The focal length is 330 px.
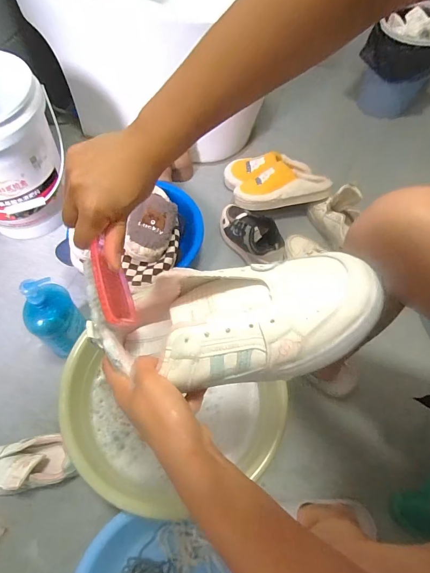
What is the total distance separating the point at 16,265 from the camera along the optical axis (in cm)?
86.4

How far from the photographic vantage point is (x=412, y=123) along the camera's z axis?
1272 mm

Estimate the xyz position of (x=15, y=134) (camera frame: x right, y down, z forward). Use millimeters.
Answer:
(-427, -321, 690)

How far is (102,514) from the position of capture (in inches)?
24.09

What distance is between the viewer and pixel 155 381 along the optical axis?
0.26 m

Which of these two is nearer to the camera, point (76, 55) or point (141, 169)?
point (141, 169)

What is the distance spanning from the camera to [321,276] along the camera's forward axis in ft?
0.92

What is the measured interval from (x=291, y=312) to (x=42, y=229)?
878 mm

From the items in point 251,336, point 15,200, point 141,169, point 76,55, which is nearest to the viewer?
point 251,336

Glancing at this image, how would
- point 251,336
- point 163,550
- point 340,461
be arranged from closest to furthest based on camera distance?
point 251,336
point 163,550
point 340,461

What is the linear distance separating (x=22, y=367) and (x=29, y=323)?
0.20 m

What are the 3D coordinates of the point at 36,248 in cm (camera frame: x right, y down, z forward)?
(-51.2, -10.6, 90.9)

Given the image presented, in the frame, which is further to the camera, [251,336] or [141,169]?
[141,169]

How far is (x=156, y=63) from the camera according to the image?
3.224ft

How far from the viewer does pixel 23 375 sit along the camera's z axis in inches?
28.51

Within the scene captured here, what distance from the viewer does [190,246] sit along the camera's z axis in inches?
33.39

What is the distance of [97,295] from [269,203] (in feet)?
2.33

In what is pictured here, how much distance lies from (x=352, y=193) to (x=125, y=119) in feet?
2.48

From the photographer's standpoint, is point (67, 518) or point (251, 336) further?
point (67, 518)

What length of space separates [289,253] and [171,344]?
0.66 metres

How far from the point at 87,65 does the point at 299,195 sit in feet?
2.32

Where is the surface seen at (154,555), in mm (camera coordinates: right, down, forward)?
(-112, 498, 573)

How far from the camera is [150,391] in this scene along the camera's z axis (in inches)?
10.10
